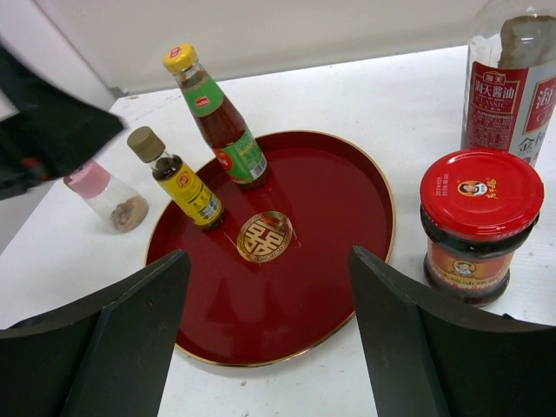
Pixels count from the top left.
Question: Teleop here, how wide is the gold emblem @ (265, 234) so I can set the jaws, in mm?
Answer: 70

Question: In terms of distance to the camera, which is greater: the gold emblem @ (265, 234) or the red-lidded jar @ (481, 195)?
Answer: gold emblem

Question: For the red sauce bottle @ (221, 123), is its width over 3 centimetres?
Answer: Yes

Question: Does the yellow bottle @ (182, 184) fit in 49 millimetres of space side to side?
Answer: Yes

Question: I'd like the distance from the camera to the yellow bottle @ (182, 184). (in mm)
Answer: 379

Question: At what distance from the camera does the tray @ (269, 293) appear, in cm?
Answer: 36

